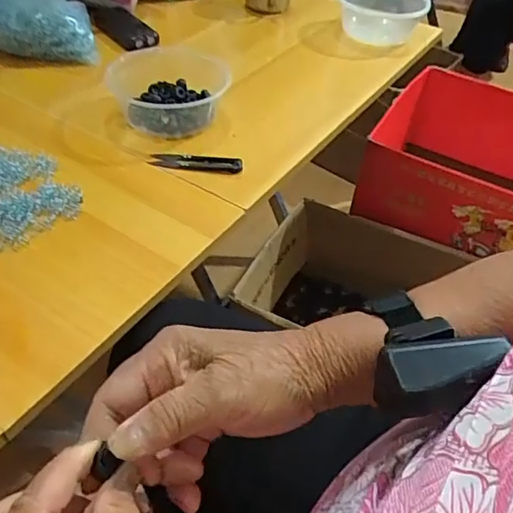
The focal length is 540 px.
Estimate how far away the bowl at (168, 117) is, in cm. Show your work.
Endpoints: (105, 81), (231, 81)
True span ≈ 14.9 cm
Span in pixels = 231 - 105 = 126 px
Distance from the camera = focal length × true span / span in pixels = 540 × 14.9 / 126 = 63.9 cm
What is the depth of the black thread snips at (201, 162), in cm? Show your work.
Endpoints: (149, 160), (243, 167)
True span ≈ 10.4 cm
Span in pixels = √((243 - 149)² + (167 - 160)²) = 94 px
Distance from the camera = focal length × true span / span in pixels = 540 × 10.4 / 94 = 59.7 cm
